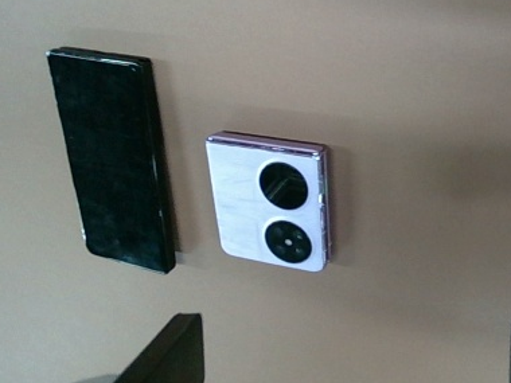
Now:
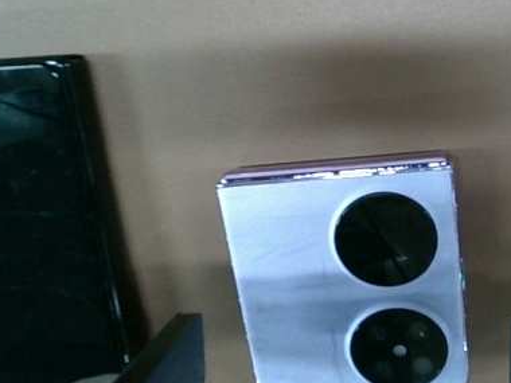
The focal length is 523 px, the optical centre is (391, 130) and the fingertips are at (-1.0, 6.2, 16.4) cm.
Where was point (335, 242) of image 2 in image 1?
[259, 181]
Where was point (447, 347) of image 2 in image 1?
[311, 246]
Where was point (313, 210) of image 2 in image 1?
[250, 163]
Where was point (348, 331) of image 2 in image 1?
[264, 227]
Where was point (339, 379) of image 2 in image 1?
[259, 249]
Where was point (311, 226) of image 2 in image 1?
[248, 171]
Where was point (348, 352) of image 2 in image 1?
[264, 237]
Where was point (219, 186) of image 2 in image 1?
[206, 141]
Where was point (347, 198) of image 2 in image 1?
[266, 161]
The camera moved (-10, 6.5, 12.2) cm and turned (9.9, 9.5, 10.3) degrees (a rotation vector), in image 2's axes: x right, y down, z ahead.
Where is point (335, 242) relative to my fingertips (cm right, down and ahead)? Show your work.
In image 1: (259, 181)
Lens distortion: small
With the camera's turn undone = (259, 181) rotated by (-9.9, -9.5, -10.3) degrees = (176, 314)
Shift in x = 176 - 335 = -159 px
Pixels from centre = 176 - 391 = -215 px
Depth = (focal length * move right - pixels from centre * move ahead) / shift = (523 * (-10) - (-215) * 12.2) / (-159) = (-5230 - (-2623)) / (-159) = -2607 / (-159) = 16.4 cm
Right of the camera = (x - centre x) * depth / focal length = (335 - 391) * 16.4 / 523 = -1.8 cm
Down from the camera = (y - centre y) * depth / focal length = (242 - 130) * 16.4 / 523 = 3.5 cm
Offset = (right, down, depth) - fingertips = (-1.8, 3.5, 16.4) - (-1.0, 6.2, 16.4) = (-0.8, -2.7, 0.0) cm
If I closed now, would that point be between the fingertips? no
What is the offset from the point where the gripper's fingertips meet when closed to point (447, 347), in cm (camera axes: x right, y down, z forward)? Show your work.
In image 1: (311, 246)
Lens distortion: small
With the camera's turn undone = (311, 246) rotated by (-9.9, -9.5, -10.3) degrees = (245, 374)
Shift in x = 245 - 447 = -202 px
Pixels from centre = 245 - 391 = -146 px
Depth = (focal length * move right - pixels from centre * move ahead) / shift = (523 * (-10) - (-146) * 12.2) / (-202) = (-5230 - (-1781.2)) / (-202) = -3448.8 / (-202) = 17.1 cm
Right of the camera = (x - centre x) * depth / focal length = (447 - 391) * 17.1 / 523 = 1.8 cm
Down from the camera = (y - centre y) * depth / focal length = (347 - 130) * 17.1 / 523 = 7.1 cm
Offset = (right, down, depth) - fingertips = (1.8, 7.1, 17.1) - (-1.0, 6.2, 16.4) = (2.8, 0.9, 0.7) cm
If I closed now, would that point be between the fingertips? maybe
